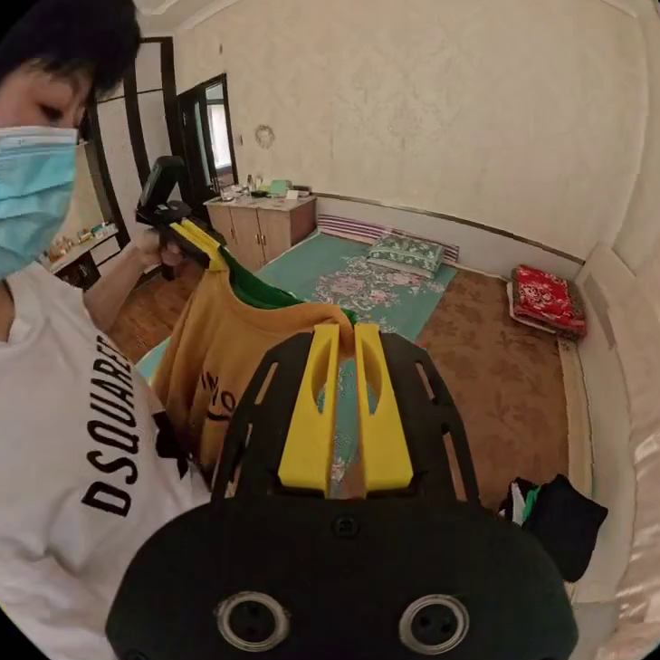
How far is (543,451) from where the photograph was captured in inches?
28.49

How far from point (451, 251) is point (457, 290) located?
1.380ft

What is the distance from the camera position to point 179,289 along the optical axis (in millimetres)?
2557

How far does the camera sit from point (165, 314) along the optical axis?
2.242 m

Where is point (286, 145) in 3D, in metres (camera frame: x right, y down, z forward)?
(-0.413, -1.672, 1.941)

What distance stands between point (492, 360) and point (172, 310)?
8.803ft

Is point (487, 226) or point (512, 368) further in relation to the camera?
point (487, 226)

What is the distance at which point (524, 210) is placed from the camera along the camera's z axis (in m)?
1.310

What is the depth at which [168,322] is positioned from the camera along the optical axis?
2142mm

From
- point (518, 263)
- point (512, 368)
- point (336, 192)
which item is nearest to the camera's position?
point (512, 368)

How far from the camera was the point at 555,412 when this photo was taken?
835 millimetres

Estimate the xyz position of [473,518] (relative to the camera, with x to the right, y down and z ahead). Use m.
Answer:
(0.032, 0.043, 0.043)

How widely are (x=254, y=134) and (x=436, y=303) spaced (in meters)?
2.320

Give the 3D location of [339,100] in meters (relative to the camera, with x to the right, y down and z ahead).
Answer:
(0.047, -1.755, 1.481)

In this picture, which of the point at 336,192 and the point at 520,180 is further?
the point at 336,192

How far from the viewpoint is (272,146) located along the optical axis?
2.014 m

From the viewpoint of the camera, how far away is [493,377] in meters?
1.018

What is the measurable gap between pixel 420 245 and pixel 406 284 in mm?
340

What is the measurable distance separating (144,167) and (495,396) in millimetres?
3760

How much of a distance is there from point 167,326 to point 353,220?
1.953 metres

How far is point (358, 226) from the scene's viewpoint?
2076mm

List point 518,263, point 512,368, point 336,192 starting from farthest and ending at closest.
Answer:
1. point 336,192
2. point 518,263
3. point 512,368

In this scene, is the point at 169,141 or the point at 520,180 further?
the point at 169,141
